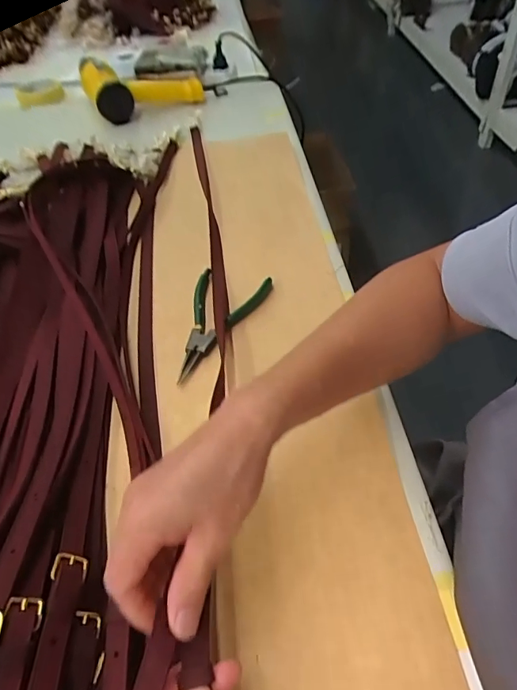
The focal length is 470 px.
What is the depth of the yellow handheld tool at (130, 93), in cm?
96.2
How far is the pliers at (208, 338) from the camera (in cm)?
52.1
